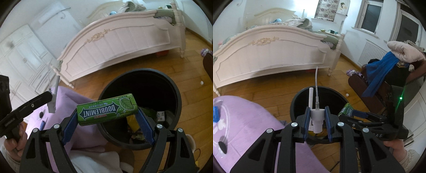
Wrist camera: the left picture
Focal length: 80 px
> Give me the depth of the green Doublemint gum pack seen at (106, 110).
It's roughly 10.3 centimetres from the lens.
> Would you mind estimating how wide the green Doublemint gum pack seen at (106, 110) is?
About 2.9 centimetres across.
